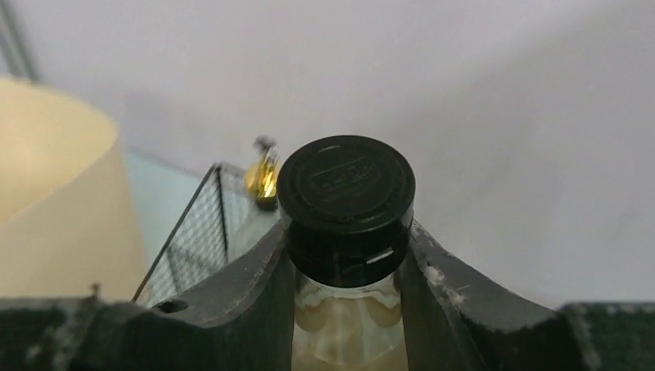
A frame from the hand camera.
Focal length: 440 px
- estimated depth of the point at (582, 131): 452 millimetres
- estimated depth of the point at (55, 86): 772 millimetres
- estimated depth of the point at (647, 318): 32 millimetres
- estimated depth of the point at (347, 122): 569 millimetres
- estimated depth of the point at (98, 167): 399 millimetres
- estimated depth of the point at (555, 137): 469 millimetres
